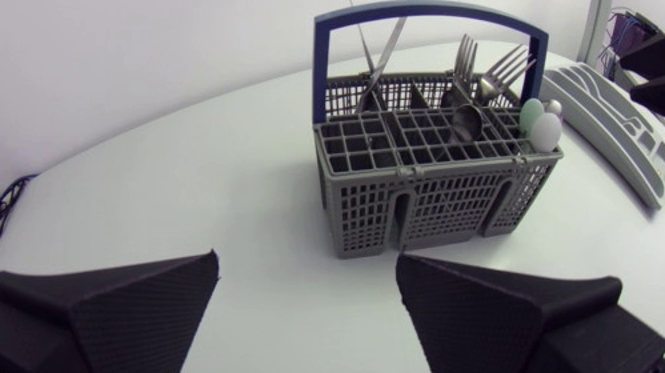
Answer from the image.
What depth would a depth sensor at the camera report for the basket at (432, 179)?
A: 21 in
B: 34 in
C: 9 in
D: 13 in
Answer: C
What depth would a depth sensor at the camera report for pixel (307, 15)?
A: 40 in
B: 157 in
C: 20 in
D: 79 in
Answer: C
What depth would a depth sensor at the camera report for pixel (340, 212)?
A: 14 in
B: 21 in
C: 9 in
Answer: C
